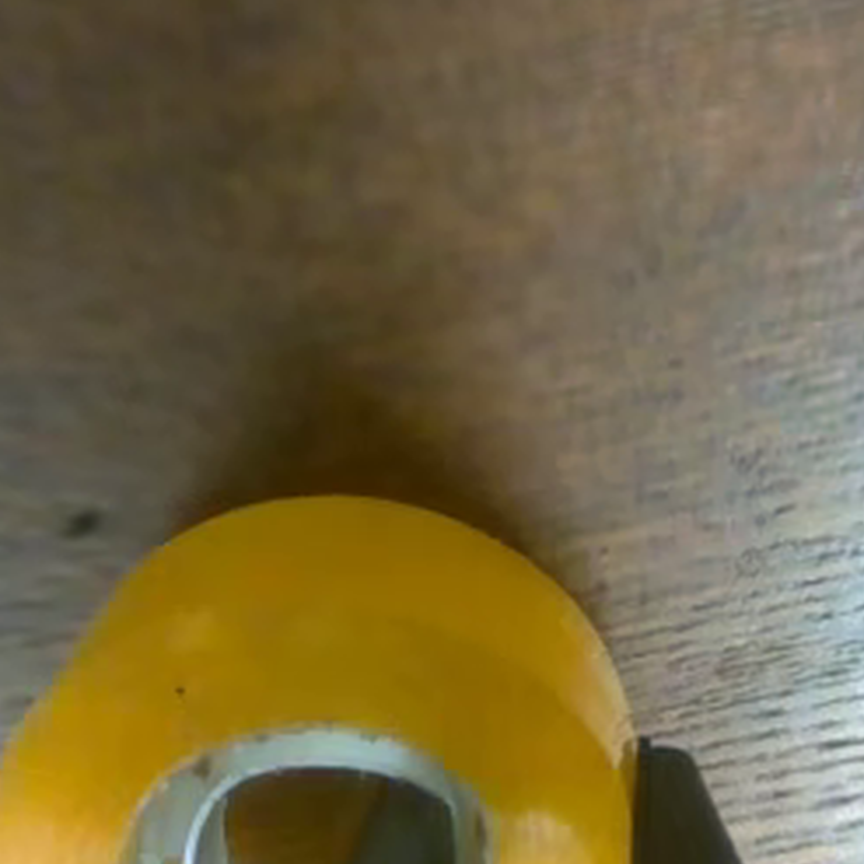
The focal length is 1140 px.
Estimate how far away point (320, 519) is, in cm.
8.8
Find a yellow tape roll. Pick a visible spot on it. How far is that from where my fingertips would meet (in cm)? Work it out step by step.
Where the fingertips would meet: at (544, 805), depth ≈ 9.5 cm
Yellow tape roll: at (327, 620), depth ≈ 7.8 cm
Ahead = object depth - fingertip depth = 7.8 - 9.5 = -1.7 cm
Right of the fingertips ≈ -1.5 cm
Down from the fingertips ≈ -1.9 cm
Total distance = sqrt(ahead^2 + right^2 + down^2) = sqrt((-1.7)^2 + (-1.5)^2 + (-1.9)^2) = 3.0 cm
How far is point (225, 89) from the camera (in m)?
0.09
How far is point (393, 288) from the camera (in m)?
0.09
